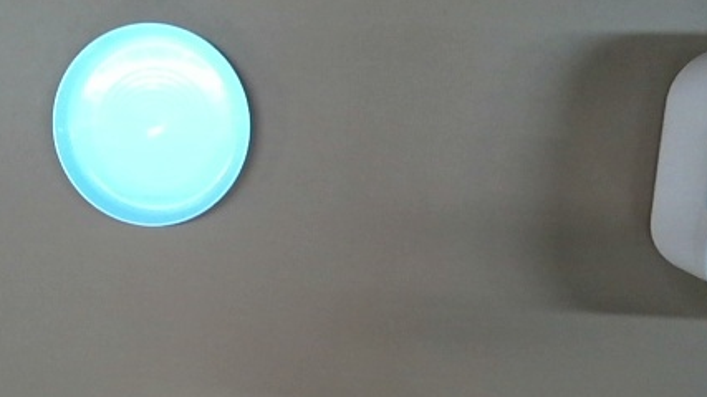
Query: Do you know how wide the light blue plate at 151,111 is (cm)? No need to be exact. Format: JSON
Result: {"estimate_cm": 18}
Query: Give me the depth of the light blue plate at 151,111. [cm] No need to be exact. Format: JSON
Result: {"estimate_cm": 60}
